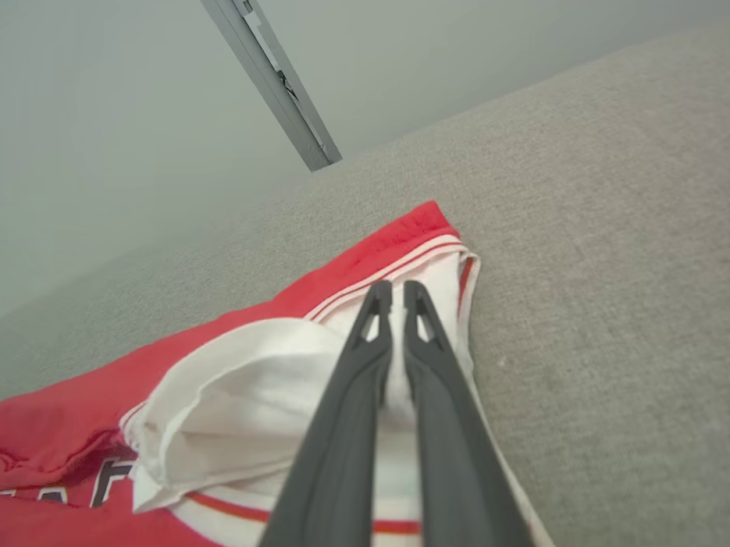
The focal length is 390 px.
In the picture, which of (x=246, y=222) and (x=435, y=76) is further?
(x=435, y=76)

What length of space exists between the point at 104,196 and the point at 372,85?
525mm

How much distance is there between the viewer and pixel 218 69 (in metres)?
0.577

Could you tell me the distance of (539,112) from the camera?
10.16 inches

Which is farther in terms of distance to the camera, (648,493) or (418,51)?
(418,51)

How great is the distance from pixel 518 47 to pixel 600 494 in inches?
23.23

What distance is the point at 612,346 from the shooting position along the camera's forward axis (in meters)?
0.123

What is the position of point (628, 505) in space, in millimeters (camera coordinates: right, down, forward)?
(71, 63, 95)

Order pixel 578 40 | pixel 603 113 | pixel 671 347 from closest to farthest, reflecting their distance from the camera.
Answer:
1. pixel 671 347
2. pixel 603 113
3. pixel 578 40

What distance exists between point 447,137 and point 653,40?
7.12 inches

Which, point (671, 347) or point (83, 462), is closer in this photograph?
point (671, 347)

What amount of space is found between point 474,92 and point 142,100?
50.8 centimetres

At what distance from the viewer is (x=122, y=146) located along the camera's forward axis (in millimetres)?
662

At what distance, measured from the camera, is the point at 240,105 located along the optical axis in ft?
2.001

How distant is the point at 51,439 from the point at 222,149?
1.800ft

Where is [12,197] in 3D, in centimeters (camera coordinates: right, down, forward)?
(-64.6, -14.1, 73.9)

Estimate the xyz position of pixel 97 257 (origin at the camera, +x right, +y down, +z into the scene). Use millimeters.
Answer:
(-547, -34, 827)

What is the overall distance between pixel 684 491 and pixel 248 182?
27.79 inches

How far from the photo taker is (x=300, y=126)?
63.2 cm

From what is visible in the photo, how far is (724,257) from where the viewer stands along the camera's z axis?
0.125 m

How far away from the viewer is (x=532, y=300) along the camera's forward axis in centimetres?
14.9

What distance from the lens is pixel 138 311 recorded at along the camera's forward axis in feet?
0.987

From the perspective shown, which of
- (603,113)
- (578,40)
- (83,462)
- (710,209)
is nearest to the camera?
(710,209)
